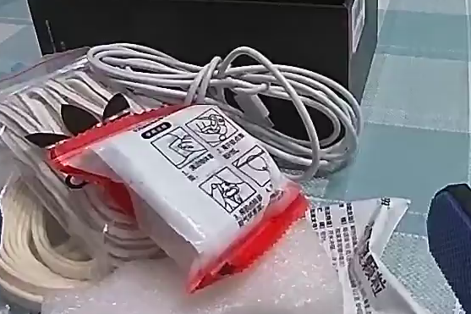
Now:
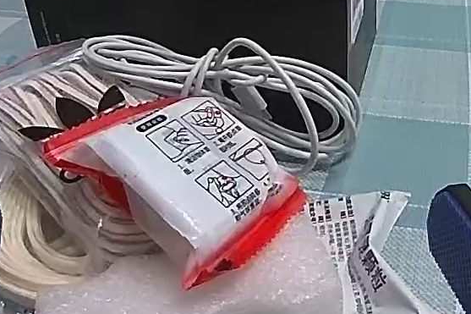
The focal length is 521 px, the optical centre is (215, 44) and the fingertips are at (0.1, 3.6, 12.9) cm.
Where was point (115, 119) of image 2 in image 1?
[120, 126]
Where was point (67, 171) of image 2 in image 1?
[73, 177]
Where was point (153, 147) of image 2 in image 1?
[158, 154]
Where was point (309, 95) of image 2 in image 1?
[310, 103]
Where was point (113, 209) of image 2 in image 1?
[119, 214]
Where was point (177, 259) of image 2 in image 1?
[181, 264]
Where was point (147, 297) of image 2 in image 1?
[152, 301]
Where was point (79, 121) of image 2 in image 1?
[84, 128]
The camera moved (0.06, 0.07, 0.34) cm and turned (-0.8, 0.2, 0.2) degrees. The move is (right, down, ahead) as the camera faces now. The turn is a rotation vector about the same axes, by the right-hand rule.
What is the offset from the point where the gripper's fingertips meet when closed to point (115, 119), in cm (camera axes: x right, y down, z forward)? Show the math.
Match in image 1: (120, 126)
Lens distortion: small
Without the rotation = (120, 126) rotated by (0.8, -0.2, -0.2) degrees = (119, 119)
Shift in x = 119 - 115 = 4 px, too small to triangulate
Estimated depth: about 17.2 cm
Right of the camera = (x - centre x) * depth / focal length = (115 - 215) * 17.2 / 521 = -3.3 cm
Down from the camera = (y - centre y) * depth / focal length = (119 - 44) * 17.2 / 521 = 2.5 cm
Offset = (right, down, depth) - fingertips = (-3.3, 2.5, 17.2) - (0.1, 3.6, 12.9) = (-3.4, -1.1, 4.3) cm
Between the fingers? no
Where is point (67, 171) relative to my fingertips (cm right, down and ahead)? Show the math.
Match in image 1: (73, 177)
Lens distortion: too large to triangulate
Estimated depth: about 15.4 cm
Right of the camera: about -4.6 cm
Down from the camera: about 3.9 cm
Offset = (right, down, depth) - fingertips = (-4.6, 3.9, 15.4) - (0.1, 3.6, 12.9) = (-4.7, 0.3, 2.5) cm
Between the fingers? no
